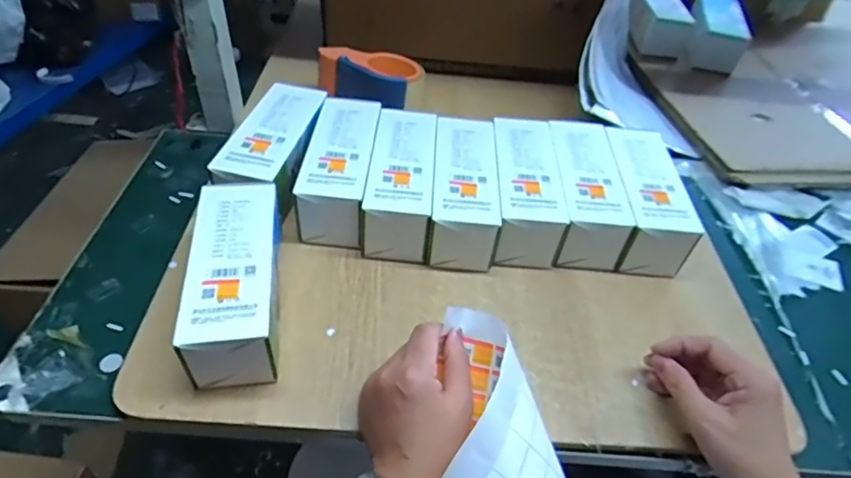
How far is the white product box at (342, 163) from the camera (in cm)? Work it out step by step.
Edge pixels: (344, 98), (322, 244)
Actual size ≈ 16.8 cm
Apparent size = √((344 − 322)² + (244 − 98)²) = 148 px
Focal length ≈ 520 px
Depth = focal length × actual size / apparent size = 520 × 16.8 / 148 = 59.0 cm
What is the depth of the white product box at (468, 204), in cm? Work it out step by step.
Edge pixels: (472, 120), (462, 270)
Actual size ≈ 16.9 cm
Apparent size = √((472 − 462)² + (270 − 120)²) = 150 px
Depth = focal length × actual size / apparent size = 520 × 16.9 / 150 = 58.6 cm
